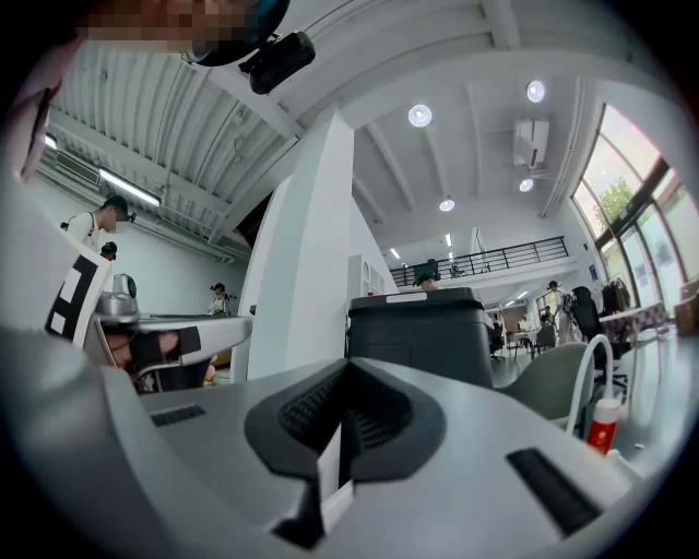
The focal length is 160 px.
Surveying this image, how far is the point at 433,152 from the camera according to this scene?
11.787 feet

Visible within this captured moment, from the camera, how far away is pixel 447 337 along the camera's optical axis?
44.3 centimetres

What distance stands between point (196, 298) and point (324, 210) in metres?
3.61

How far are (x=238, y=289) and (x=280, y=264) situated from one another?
3705 millimetres

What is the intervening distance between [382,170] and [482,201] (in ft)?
12.04

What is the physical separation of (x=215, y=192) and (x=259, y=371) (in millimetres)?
2600

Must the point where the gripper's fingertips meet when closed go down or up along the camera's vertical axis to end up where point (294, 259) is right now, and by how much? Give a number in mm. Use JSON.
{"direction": "up", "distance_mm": 101}

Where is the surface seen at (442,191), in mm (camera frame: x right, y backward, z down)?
(3164, -4749, -2865)

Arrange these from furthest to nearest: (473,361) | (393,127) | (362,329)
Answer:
(393,127)
(362,329)
(473,361)

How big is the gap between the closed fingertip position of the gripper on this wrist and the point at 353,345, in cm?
52.2

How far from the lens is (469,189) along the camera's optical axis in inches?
173.90

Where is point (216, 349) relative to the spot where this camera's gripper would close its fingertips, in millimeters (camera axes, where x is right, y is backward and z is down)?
(-105, -4, 10)

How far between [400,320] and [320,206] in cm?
47.8

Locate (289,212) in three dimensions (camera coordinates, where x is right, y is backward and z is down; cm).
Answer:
(-22.0, -57.2, -24.0)

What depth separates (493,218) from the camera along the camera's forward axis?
4.30m

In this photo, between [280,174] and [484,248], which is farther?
[484,248]

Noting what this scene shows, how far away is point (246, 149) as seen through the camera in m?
1.31

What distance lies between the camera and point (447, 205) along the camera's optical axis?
470.3 centimetres

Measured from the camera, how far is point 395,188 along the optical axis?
194.19 inches

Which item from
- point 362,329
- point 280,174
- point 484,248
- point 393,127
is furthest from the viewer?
point 484,248

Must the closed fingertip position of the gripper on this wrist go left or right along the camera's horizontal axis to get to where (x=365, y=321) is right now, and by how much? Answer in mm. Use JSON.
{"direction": "right", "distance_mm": 67}

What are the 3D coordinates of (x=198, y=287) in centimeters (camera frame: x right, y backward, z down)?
(-303.1, -262.5, 22.6)

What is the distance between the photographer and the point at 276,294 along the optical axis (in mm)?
444

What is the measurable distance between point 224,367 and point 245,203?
1878 millimetres

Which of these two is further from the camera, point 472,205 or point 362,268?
point 472,205

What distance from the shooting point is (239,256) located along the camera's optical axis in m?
2.97

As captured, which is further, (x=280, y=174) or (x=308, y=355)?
(x=280, y=174)
